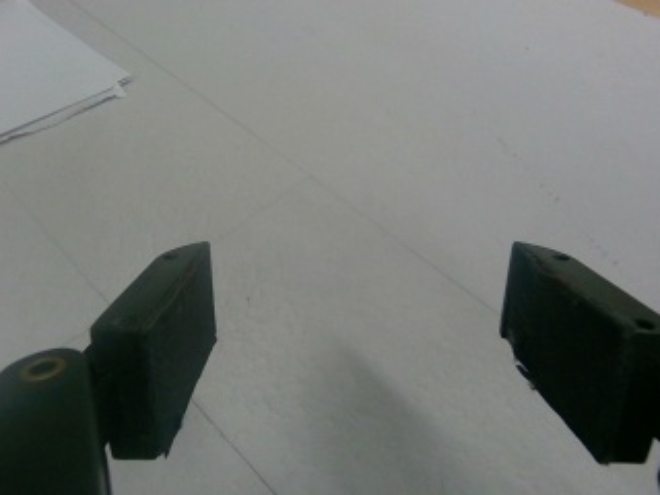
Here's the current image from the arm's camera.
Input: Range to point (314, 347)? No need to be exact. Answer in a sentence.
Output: Measured from the camera, point (314, 347) is 15 centimeters away.
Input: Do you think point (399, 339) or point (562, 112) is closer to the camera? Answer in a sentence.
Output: Out of point (399, 339) and point (562, 112), closest to the camera is point (399, 339).
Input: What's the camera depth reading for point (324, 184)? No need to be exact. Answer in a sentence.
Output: From the lens, point (324, 184) is about 19 centimeters away.
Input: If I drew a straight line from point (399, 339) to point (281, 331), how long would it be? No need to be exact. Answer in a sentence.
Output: A straight line from point (399, 339) to point (281, 331) would be 4 centimeters long.
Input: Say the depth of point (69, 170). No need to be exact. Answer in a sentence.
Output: The distance between the lens and point (69, 170) is 18 centimeters.
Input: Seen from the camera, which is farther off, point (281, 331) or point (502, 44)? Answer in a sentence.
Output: Seen from the camera, of point (281, 331) and point (502, 44) the further one is point (502, 44).
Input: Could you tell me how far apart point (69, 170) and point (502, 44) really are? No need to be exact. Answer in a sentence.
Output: Point (69, 170) and point (502, 44) are 25 centimeters apart.
